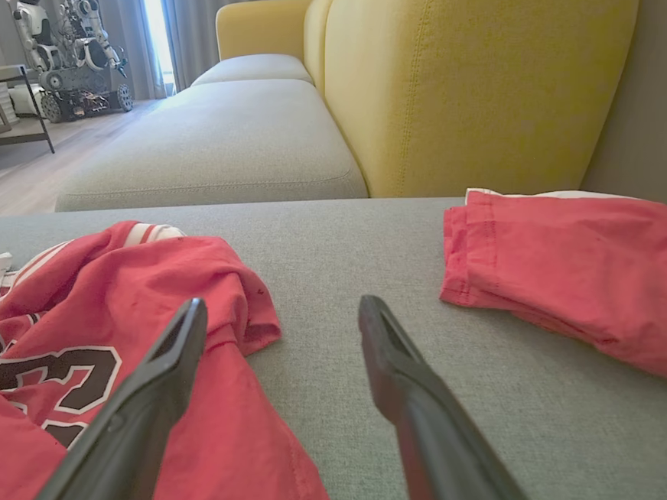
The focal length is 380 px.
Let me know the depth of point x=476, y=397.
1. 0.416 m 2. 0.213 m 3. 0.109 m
2.
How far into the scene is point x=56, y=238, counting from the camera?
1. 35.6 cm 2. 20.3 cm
1.
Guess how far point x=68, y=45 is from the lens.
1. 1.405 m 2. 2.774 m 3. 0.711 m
2.
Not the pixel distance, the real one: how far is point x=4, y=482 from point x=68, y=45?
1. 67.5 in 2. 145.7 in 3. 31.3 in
2.
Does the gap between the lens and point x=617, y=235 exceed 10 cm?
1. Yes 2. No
1.
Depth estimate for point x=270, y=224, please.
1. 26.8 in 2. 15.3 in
2.
